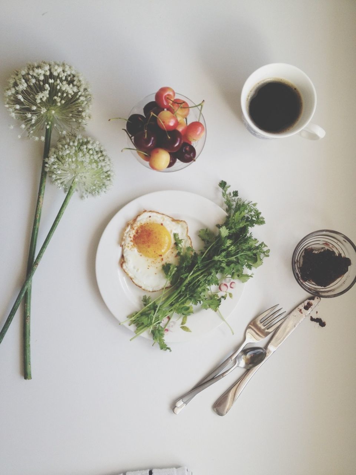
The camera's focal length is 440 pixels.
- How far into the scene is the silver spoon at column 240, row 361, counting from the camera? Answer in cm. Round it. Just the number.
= 57
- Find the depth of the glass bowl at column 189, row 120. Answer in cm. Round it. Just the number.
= 56
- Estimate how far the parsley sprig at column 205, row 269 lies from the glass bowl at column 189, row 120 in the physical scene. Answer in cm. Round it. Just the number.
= 19
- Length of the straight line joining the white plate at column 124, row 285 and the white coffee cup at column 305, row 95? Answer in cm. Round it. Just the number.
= 33
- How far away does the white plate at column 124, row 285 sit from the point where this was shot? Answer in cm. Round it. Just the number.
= 57
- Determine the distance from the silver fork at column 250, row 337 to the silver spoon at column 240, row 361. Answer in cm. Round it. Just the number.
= 3
